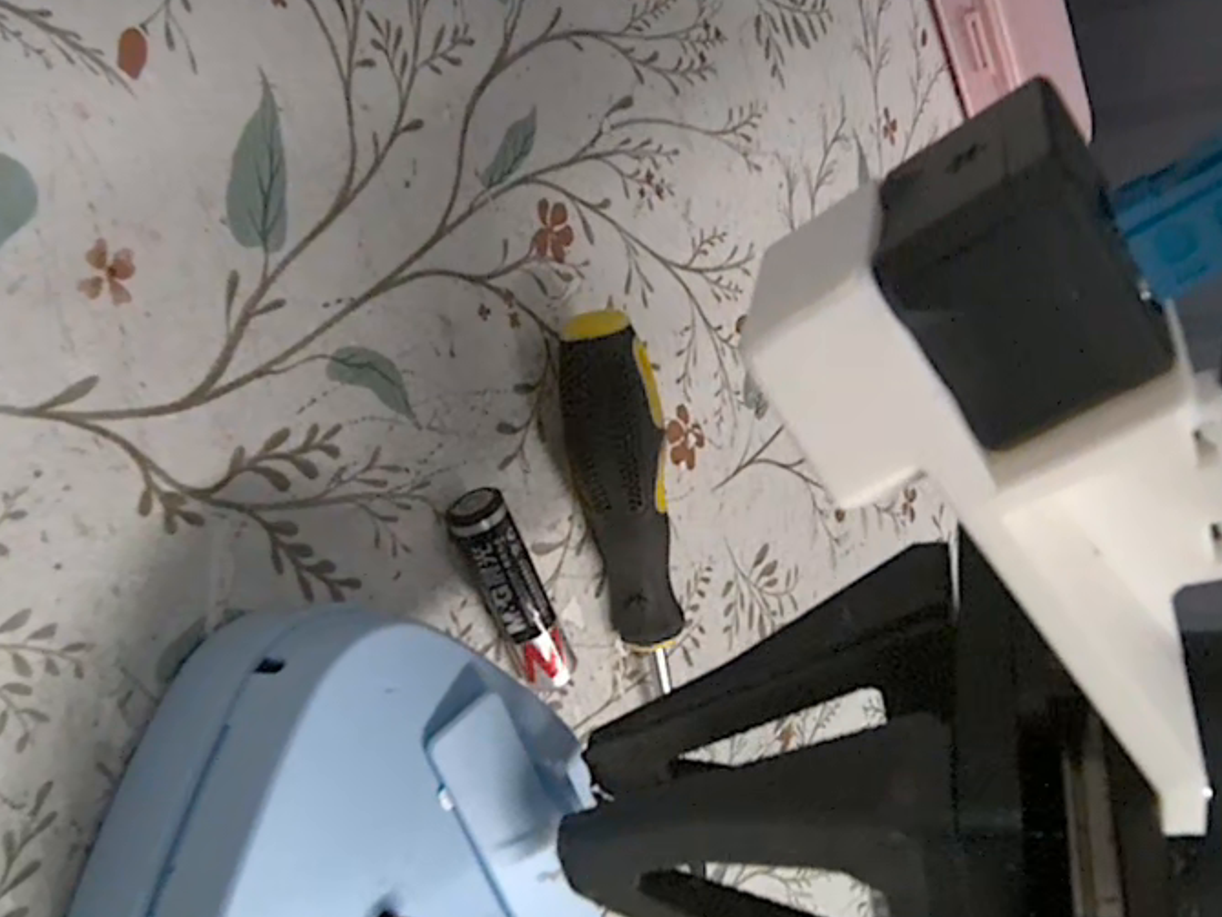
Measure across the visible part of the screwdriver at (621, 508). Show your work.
Physical size ≈ 8.3 cm
Edge pixels: (595, 313), (640, 651)
Size in the image = √((640 - 595)² + (651 - 313)²) = 341 px
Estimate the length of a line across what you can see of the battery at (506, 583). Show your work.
Physical size ≈ 5.0 cm
Edge pixels: (463, 492), (558, 690)
Size in the image = √((558 - 463)² + (690 - 492)²) = 220 px
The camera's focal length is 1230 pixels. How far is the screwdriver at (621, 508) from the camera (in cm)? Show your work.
Distance = focal length × physical size / size in the image = 1230 × 8.3 / 341 = 29.9 cm
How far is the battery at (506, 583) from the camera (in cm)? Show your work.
Distance = focal length × physical size / size in the image = 1230 × 5.0 / 220 = 28.0 cm
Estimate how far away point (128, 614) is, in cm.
21.1
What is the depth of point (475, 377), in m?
0.285
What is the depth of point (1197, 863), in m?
0.171
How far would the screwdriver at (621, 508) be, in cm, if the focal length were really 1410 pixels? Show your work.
Distance = focal length × physical size / size in the image = 1410 × 8.3 / 341 = 34.3 cm
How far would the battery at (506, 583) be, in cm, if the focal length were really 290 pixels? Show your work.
Distance = focal length × physical size / size in the image = 290 × 5.0 / 220 = 6.6 cm
